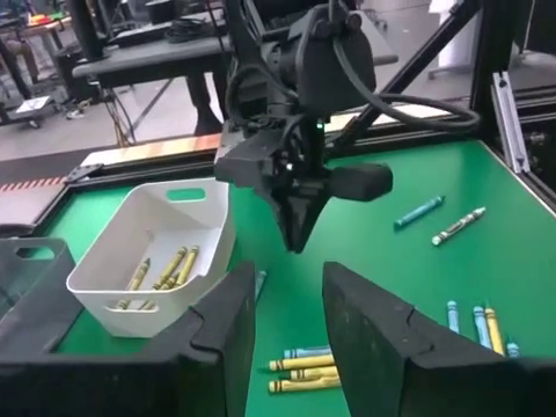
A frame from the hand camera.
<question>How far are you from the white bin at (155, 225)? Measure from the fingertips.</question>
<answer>0.442 m.</answer>
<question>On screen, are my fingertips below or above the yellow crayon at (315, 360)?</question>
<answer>Above.</answer>
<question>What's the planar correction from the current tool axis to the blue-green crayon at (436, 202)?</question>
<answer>Right 0.223 m, down 0.098 m.</answer>
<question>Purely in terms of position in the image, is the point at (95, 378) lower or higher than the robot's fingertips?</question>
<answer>Lower.</answer>
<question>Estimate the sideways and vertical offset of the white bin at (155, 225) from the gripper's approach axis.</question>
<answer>Left 0.152 m, down 0.141 m.</answer>
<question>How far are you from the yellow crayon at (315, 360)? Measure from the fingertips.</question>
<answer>0.257 m.</answer>
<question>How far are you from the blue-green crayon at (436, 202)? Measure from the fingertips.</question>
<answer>0.439 m.</answer>
